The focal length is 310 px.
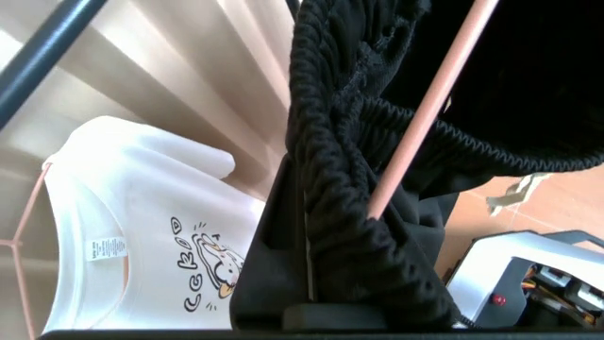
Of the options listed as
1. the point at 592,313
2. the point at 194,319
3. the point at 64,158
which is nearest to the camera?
the point at 64,158

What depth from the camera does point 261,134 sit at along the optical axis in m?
0.960

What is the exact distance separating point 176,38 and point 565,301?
126.3 cm

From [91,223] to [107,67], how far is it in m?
0.284

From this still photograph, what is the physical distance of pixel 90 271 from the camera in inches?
13.58

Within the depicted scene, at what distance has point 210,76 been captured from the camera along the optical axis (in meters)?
0.708

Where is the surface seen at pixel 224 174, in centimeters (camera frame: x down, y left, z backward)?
(0.9, 17.2, -71.1)

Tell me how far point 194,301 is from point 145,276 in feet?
0.407

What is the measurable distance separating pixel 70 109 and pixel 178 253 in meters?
0.287

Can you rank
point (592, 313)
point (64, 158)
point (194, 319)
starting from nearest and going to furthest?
point (64, 158), point (194, 319), point (592, 313)

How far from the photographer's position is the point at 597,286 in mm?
827

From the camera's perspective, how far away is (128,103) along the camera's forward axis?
0.568 meters

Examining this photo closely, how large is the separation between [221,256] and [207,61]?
426 mm

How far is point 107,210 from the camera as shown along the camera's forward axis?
39.4cm

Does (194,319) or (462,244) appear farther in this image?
(462,244)

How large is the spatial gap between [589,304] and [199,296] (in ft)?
3.521

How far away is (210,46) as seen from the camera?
2.214 ft

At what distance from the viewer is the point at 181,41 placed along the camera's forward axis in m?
0.617

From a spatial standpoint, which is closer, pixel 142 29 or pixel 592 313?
pixel 142 29

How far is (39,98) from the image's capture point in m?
0.441

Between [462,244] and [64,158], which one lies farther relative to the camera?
[462,244]

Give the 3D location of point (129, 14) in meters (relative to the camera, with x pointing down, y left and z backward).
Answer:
(-0.265, 0.286, -0.516)

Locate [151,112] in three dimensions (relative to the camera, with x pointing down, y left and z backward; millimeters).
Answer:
(-115, 293, -610)
